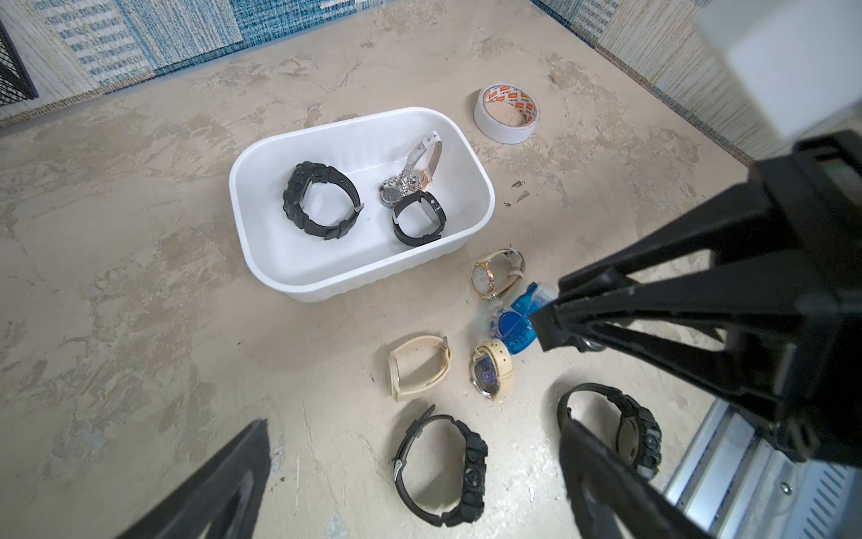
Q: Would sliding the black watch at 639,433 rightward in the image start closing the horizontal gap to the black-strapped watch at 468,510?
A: no
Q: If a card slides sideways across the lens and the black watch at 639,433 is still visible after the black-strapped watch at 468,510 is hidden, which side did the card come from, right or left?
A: left
